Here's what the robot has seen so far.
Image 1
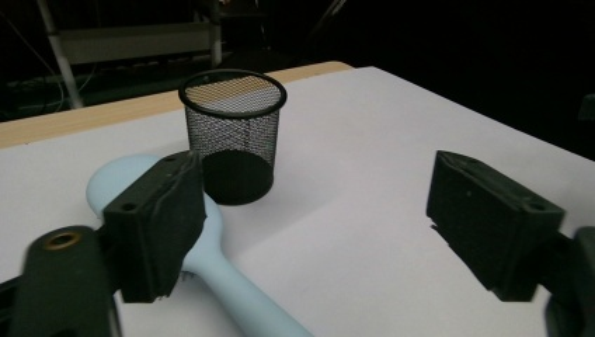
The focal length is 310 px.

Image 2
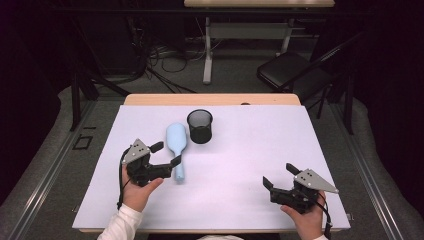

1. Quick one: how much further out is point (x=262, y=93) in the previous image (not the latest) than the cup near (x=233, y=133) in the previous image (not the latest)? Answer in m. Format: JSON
{"result_m": 0.054}
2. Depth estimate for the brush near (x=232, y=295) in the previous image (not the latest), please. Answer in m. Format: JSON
{"result_m": 0.190}
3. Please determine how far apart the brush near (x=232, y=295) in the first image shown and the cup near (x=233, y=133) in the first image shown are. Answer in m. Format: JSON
{"result_m": 0.118}
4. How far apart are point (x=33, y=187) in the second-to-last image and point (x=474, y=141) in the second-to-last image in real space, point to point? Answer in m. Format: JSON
{"result_m": 0.532}
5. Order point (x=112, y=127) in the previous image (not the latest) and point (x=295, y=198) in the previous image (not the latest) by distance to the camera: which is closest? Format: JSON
{"result": "point (x=295, y=198) in the previous image (not the latest)"}
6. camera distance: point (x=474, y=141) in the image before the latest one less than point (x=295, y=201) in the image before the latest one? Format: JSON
{"result": false}
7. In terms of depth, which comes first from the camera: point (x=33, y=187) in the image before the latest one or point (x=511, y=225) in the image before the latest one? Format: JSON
{"result": "point (x=511, y=225) in the image before the latest one"}
